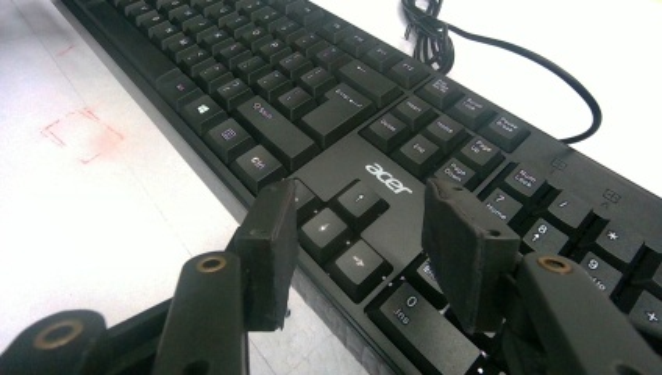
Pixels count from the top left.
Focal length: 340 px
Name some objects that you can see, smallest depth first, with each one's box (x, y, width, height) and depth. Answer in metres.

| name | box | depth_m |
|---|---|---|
| black computer keyboard | [64, 0, 598, 373] | 0.177 |
| black coiled cable | [401, 0, 202, 144] | 0.218 |

